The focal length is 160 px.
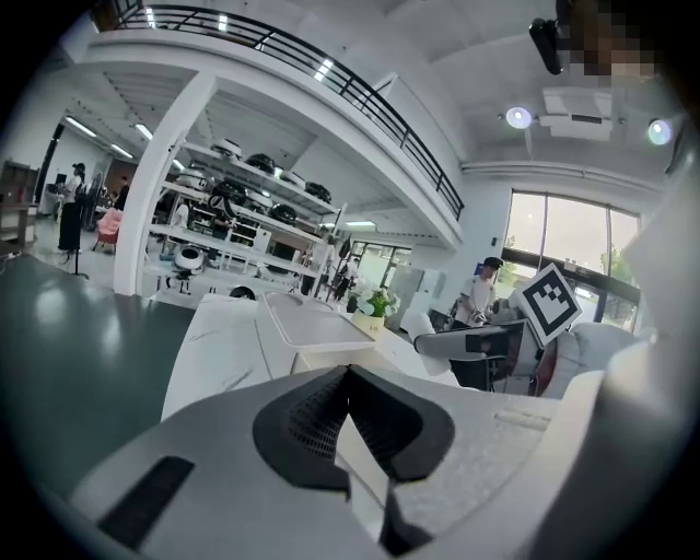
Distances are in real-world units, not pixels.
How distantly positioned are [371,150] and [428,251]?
10.745ft

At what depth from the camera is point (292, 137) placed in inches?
79.45

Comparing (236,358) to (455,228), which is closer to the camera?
(236,358)

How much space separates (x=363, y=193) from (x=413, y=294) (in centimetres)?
273.9

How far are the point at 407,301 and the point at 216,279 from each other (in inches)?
159.39

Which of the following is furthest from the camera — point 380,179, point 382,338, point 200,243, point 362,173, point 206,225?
point 206,225

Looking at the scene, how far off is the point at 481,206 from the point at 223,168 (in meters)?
5.216

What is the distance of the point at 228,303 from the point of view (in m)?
0.431

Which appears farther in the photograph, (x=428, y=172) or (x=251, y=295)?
(x=428, y=172)

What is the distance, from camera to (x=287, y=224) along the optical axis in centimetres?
172.5

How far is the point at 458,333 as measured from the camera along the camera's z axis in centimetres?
15.7

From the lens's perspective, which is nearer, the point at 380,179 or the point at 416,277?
the point at 380,179

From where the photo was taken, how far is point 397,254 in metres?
5.381

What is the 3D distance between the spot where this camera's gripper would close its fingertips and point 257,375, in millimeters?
231

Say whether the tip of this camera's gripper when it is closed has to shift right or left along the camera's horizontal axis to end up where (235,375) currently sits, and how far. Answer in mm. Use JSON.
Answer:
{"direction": "left", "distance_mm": 190}

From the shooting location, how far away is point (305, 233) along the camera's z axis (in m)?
1.799

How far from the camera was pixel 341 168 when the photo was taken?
257.0 cm

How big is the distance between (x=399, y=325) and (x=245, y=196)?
420.6cm

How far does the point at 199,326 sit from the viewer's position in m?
0.278

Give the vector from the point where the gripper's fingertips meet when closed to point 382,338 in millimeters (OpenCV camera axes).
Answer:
(119, 163, 505)

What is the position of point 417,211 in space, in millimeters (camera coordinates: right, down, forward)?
(1220, -1273, 2726)

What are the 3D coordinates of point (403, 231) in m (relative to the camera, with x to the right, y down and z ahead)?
(1.605, -1.528, 4.705)

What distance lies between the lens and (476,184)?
11.372 ft

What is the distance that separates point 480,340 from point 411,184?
2845mm

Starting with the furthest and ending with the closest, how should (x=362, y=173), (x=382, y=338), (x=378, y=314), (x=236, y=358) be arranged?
(x=362, y=173), (x=382, y=338), (x=378, y=314), (x=236, y=358)

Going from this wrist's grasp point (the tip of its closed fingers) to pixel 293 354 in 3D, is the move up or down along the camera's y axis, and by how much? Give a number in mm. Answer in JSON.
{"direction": "down", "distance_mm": 52}

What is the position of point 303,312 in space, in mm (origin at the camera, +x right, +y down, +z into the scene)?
(-106, 69, 374)
